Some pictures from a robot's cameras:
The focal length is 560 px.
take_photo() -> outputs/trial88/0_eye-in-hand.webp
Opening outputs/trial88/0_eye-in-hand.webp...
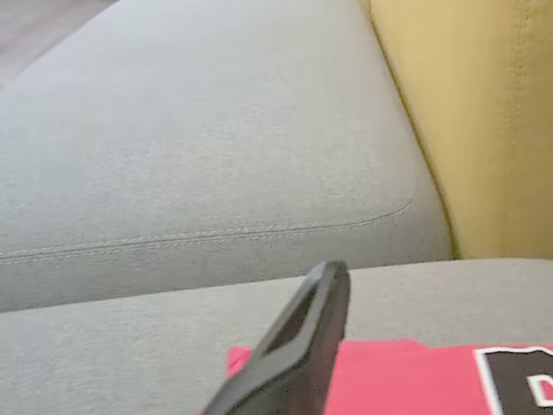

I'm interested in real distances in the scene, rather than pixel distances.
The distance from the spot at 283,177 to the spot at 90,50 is five hundred fourteen millimetres.
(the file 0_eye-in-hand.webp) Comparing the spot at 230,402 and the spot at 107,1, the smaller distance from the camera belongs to the spot at 230,402.
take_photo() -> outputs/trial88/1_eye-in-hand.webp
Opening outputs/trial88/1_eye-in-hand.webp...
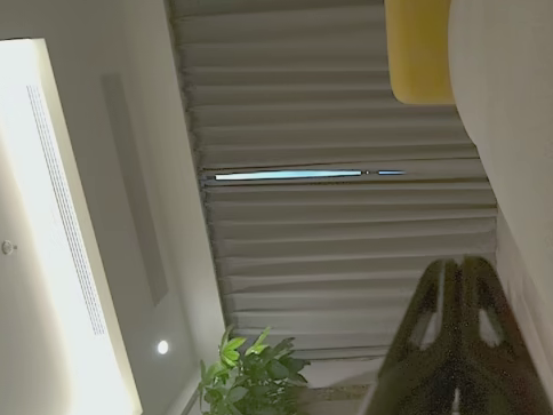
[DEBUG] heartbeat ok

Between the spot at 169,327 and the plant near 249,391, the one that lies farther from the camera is the spot at 169,327.
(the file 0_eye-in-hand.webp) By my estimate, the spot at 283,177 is five hundred fifty-eight millimetres from the camera.
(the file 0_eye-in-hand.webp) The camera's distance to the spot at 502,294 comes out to three hundred fifty-seven millimetres.
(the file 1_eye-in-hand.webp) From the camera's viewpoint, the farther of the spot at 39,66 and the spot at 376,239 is the spot at 376,239.
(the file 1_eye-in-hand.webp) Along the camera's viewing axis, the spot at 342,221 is four thousand twelve millimetres out.
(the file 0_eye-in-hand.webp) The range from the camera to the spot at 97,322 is three hundred eighty-six millimetres.
